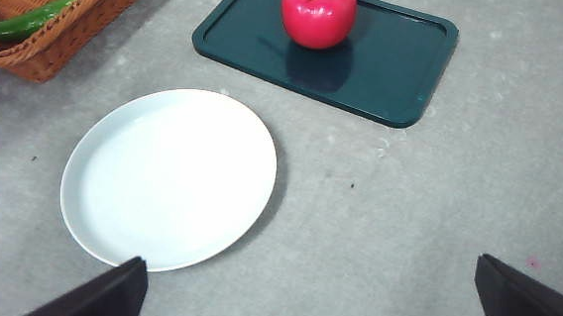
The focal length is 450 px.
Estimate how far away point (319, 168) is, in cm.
41.2
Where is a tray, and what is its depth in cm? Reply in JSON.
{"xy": [402, 66], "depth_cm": 47.4}
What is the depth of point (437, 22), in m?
0.504
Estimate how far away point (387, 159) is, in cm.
41.7
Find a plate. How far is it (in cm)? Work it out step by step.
Position in the image: (168, 179)
Edges: (62, 216), (274, 145)
Apparent span = √((274 − 62)² + (216 − 145)²) = 224 px
Real span ≈ 18.3 cm
Distance = focal length × real span ÷ apparent span = 450 × 18.3 ÷ 224 = 36.8 cm
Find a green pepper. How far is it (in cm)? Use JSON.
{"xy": [32, 20], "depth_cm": 46.5}
